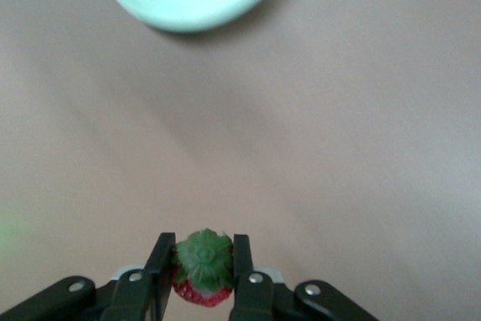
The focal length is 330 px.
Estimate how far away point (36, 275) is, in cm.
40.7
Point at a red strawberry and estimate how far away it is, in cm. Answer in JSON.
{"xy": [201, 279], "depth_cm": 13.1}
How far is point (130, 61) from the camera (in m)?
0.320
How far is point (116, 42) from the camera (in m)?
0.324
